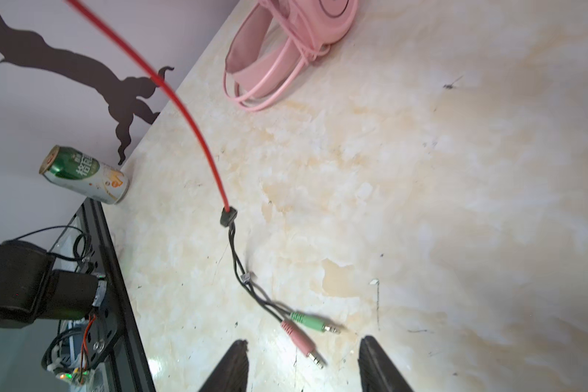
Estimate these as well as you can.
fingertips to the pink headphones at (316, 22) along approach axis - 28.3 cm
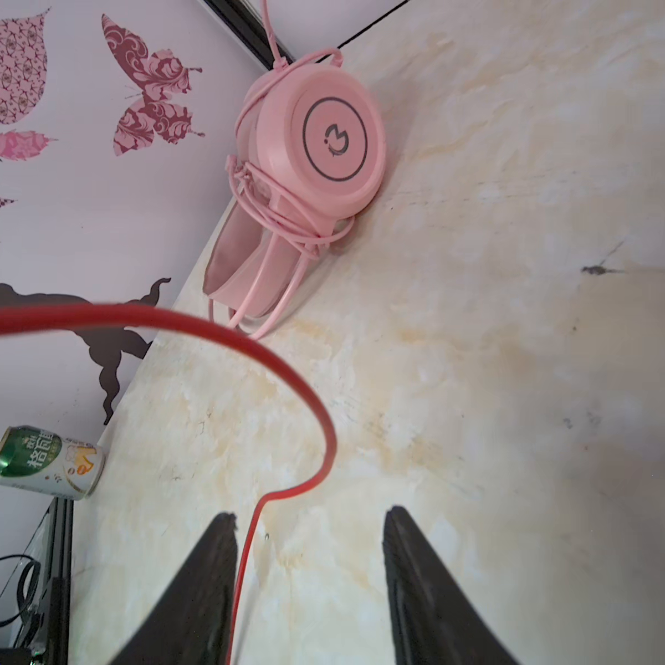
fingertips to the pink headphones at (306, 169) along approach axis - 20.1 cm
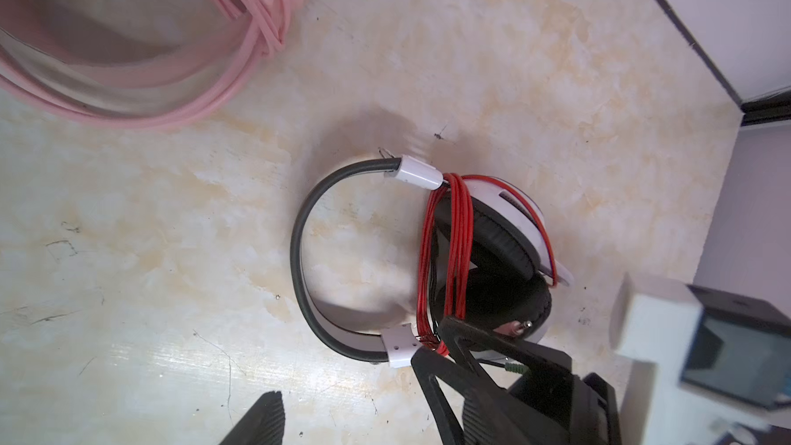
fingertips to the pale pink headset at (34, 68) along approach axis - 14.8 cm
